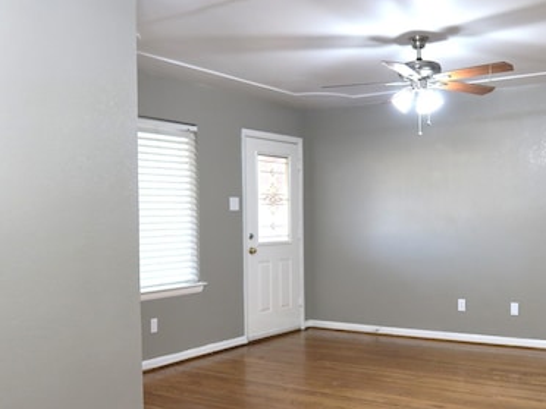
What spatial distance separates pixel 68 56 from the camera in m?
3.14

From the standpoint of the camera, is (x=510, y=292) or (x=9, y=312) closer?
(x=9, y=312)

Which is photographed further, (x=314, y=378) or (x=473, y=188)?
(x=473, y=188)

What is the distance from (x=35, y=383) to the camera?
295cm

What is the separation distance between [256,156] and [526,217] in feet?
8.84

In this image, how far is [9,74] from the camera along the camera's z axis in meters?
2.91

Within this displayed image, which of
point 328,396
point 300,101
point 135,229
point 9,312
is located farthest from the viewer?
point 300,101

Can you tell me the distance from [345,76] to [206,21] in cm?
185

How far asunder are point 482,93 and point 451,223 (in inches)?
86.5

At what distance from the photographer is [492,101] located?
6.10 metres

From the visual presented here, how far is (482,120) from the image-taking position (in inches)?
242

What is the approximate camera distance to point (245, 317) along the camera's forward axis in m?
6.38

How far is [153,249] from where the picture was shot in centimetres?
550

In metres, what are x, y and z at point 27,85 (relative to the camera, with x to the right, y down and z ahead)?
(-1.08, -0.52, 2.97)

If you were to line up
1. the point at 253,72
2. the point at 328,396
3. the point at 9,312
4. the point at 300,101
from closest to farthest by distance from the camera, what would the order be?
1. the point at 9,312
2. the point at 328,396
3. the point at 253,72
4. the point at 300,101

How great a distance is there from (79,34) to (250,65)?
2.15 metres

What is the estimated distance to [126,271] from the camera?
11.0ft

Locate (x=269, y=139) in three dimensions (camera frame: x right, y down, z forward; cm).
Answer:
(-3, -66, 673)

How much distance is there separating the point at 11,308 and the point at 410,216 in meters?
4.52

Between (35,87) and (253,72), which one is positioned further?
(253,72)

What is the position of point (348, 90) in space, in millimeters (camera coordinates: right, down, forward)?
(728, -1092, 6190)

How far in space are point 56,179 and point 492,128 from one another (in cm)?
438

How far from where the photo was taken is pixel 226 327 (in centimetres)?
617
